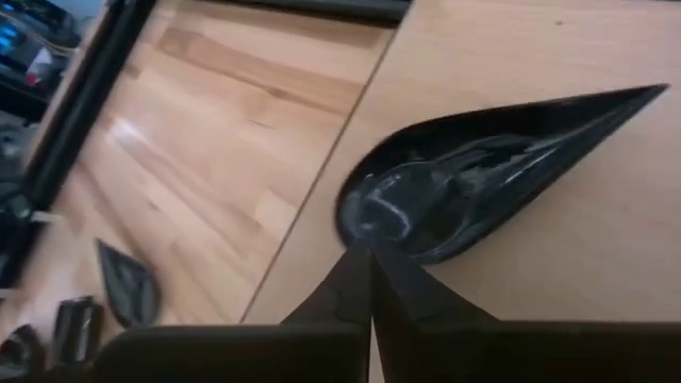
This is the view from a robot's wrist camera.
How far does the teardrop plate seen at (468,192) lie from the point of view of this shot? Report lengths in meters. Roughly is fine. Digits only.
0.11
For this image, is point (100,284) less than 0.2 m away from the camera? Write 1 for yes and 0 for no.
0
